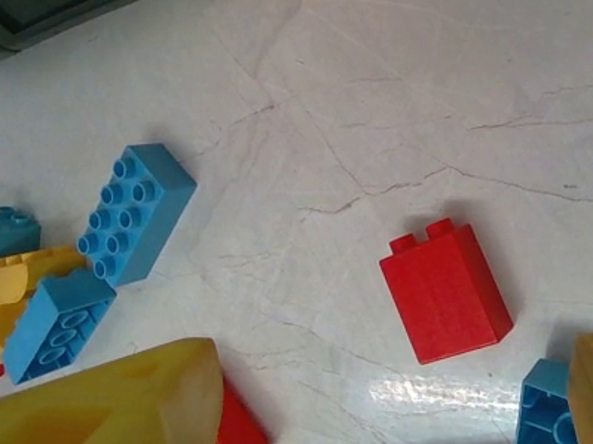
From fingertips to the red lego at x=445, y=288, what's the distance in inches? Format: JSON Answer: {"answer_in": 4.0}
